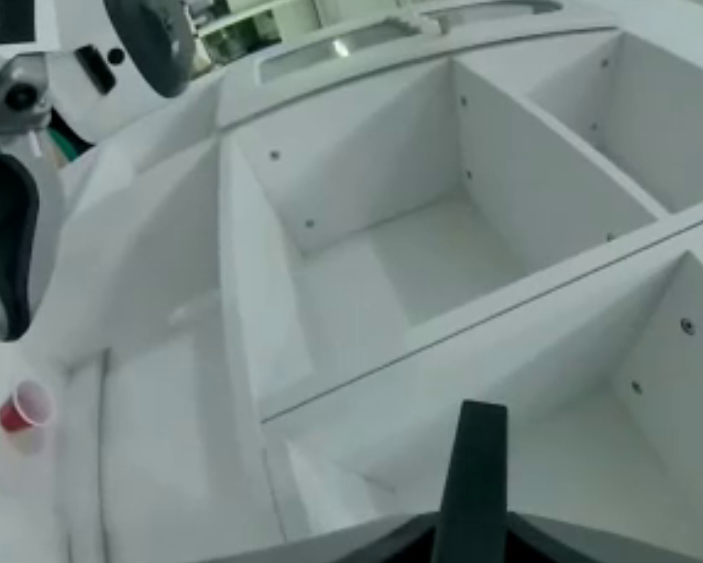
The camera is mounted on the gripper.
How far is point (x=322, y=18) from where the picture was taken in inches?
roughly 142 inches
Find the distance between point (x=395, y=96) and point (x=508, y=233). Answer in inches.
roughly 10 inches
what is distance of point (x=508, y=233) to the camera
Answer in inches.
roughly 21 inches
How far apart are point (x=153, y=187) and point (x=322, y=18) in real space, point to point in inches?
roughly 157 inches
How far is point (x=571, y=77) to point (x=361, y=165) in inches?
roughly 15 inches
